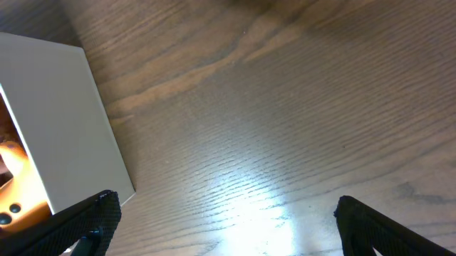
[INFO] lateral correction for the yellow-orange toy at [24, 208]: left
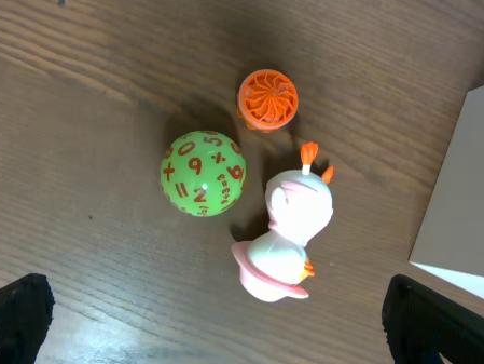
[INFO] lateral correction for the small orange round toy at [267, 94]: right
